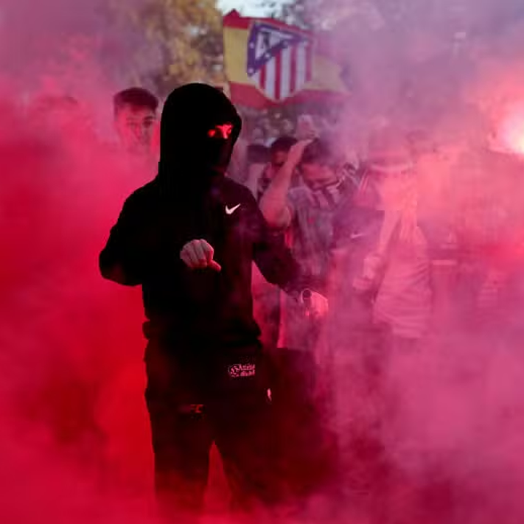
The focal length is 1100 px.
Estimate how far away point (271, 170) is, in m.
5.844
